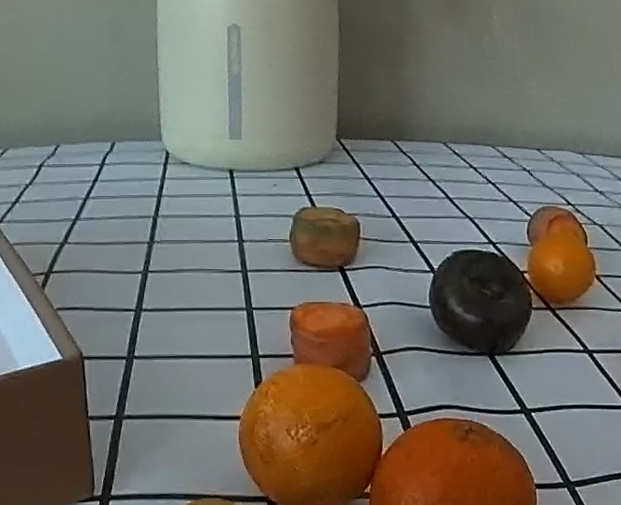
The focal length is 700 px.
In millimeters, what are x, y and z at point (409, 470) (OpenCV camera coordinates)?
(24, 50, 158)

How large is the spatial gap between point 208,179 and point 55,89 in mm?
209

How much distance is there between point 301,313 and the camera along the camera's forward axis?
0.799 feet

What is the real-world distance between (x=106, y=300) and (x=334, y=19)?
0.978 ft

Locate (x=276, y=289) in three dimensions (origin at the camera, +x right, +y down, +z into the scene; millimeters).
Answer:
(-15, 16, 317)

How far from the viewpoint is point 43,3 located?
1.814 feet

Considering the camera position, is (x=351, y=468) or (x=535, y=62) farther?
(x=535, y=62)

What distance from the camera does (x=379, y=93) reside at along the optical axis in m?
0.620

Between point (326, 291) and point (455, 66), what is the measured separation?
0.381 metres

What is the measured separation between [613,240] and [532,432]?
0.234 metres

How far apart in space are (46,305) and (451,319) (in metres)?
0.152

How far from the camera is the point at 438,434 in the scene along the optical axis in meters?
0.164

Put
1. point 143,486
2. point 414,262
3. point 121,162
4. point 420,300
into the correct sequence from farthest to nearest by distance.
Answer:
point 121,162 → point 414,262 → point 420,300 → point 143,486

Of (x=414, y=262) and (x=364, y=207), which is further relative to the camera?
(x=364, y=207)

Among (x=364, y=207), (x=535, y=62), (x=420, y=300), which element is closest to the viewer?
(x=420, y=300)

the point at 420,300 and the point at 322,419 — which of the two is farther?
the point at 420,300

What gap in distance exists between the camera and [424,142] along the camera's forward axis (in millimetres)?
640

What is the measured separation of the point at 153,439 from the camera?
0.682 ft

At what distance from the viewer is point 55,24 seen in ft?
1.839

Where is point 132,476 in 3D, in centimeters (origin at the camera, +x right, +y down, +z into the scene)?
(-5.1, 6.4, 19.0)

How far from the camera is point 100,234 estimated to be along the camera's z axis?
1.222ft

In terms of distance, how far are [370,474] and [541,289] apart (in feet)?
0.577

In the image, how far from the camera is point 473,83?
2.057 ft
